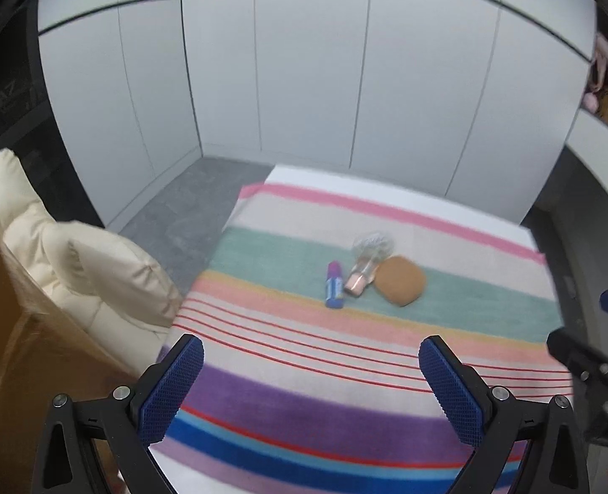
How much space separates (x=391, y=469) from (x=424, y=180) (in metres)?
1.121

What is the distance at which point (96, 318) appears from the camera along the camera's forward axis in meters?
0.296

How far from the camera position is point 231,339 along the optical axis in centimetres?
24.9

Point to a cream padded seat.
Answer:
[85, 270]

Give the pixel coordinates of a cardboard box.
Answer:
(22, 358)

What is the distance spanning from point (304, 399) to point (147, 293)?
0.208 metres

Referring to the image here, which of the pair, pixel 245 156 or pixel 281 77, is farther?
pixel 245 156

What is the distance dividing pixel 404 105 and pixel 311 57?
16.37 inches

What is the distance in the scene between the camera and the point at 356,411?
0.201 metres

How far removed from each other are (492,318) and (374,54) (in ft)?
3.103

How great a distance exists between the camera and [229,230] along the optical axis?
356mm

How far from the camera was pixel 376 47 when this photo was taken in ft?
2.346

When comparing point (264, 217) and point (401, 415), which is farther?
point (264, 217)

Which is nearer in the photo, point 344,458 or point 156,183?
point 344,458

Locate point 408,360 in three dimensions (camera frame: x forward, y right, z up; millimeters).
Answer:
(235, 109, -117)

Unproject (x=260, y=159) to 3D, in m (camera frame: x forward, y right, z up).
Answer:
(1.313, -0.233, 0.466)

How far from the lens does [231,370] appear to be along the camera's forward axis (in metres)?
0.226

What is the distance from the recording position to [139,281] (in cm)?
24.8

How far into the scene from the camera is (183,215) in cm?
107.0
